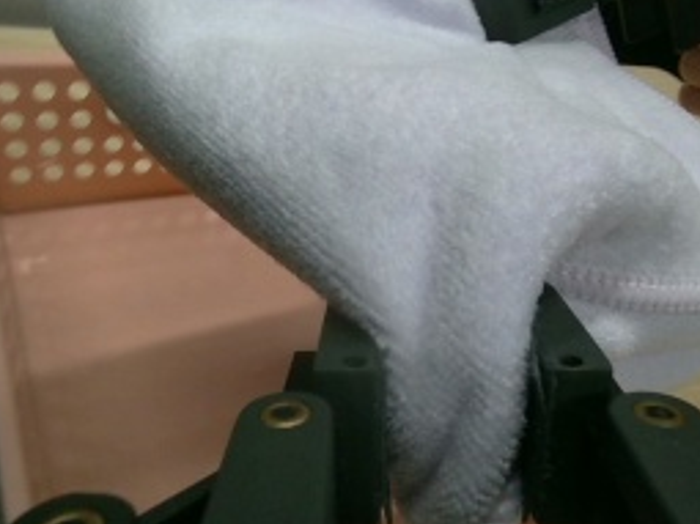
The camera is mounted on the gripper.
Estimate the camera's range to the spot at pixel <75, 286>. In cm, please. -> Approx. 30.6 cm.
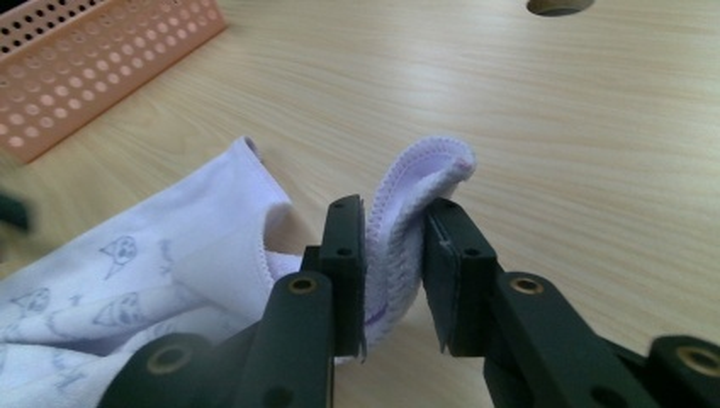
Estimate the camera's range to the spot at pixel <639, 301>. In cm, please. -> Approx. 14.4 cm.
